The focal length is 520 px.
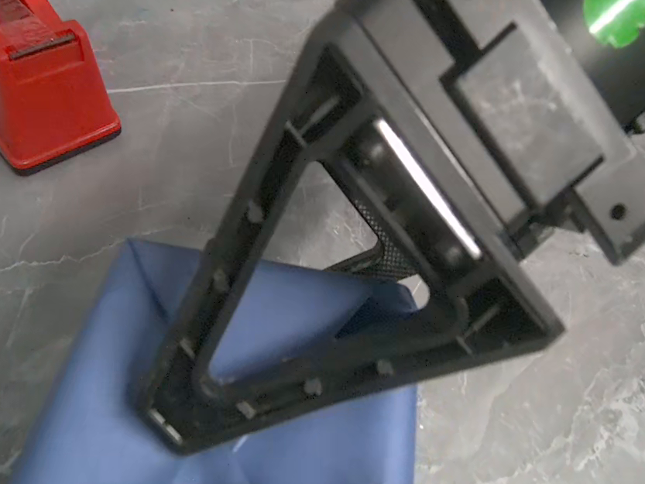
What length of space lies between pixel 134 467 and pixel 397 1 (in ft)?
0.324

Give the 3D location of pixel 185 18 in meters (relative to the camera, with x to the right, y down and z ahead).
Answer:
(-0.103, -0.160, 0.404)

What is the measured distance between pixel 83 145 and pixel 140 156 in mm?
30

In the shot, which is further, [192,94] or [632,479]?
[192,94]

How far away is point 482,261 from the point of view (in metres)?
0.093

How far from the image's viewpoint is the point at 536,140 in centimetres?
8.7

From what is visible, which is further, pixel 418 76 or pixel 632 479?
pixel 632 479

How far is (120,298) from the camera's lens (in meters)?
0.128

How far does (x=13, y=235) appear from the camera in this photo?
0.279 metres

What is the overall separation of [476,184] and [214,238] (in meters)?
0.051

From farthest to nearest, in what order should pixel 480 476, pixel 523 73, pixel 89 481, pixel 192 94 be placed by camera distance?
pixel 192 94 > pixel 480 476 > pixel 89 481 > pixel 523 73

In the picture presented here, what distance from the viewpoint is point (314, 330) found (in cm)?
12.6

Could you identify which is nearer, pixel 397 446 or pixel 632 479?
pixel 397 446

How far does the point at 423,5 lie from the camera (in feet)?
0.297

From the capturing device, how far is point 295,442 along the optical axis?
0.377 ft

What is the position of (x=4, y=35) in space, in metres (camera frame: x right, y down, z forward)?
(-0.162, -0.100, 0.280)

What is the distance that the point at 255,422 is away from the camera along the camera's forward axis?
11.0cm

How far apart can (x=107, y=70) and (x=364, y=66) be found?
319 millimetres

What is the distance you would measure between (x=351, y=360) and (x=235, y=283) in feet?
0.090

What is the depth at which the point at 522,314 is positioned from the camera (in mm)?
95

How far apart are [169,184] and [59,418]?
215 millimetres

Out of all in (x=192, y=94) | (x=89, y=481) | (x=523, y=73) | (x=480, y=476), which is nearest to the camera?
(x=523, y=73)

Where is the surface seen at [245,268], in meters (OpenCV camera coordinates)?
(-0.015, 0.005, 0.104)
